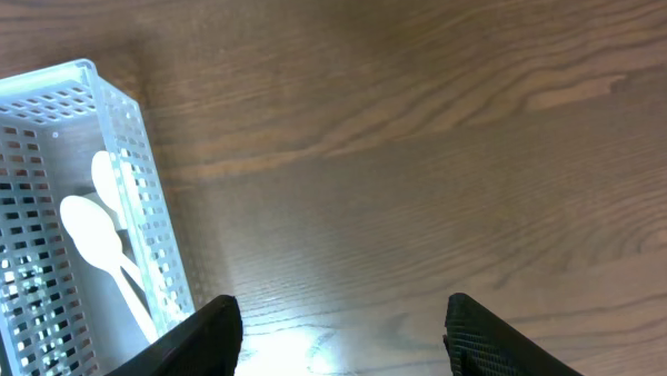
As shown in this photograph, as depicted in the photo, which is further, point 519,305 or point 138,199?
point 519,305

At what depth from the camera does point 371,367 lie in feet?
1.251

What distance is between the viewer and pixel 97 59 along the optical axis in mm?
379

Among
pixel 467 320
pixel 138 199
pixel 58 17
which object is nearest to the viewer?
pixel 467 320

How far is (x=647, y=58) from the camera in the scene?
0.392 meters

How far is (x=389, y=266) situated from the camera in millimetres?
383

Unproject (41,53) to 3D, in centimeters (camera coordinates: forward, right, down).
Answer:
(37.8, -30.5, -14.0)

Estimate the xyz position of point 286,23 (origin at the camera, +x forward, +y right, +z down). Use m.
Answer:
(0.384, -0.050, -0.174)

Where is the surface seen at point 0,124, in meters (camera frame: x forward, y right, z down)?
(0.327, -0.301, -0.058)

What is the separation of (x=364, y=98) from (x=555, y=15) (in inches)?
9.09

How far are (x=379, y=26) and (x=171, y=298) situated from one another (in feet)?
1.121

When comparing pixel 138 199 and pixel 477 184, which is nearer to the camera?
pixel 138 199

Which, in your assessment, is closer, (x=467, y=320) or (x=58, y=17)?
(x=467, y=320)

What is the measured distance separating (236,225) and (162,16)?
0.234 meters

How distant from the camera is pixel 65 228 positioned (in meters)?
0.369

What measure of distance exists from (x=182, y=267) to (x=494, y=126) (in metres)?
0.364

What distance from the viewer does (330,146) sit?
383mm

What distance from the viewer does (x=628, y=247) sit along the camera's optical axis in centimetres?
38.8

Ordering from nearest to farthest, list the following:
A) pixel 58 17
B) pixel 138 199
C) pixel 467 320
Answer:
pixel 467 320
pixel 138 199
pixel 58 17

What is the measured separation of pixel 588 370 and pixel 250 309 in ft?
1.223

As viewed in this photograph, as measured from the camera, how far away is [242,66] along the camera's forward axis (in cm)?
38.2

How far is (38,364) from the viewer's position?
30.5cm

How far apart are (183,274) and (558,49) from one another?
0.470m
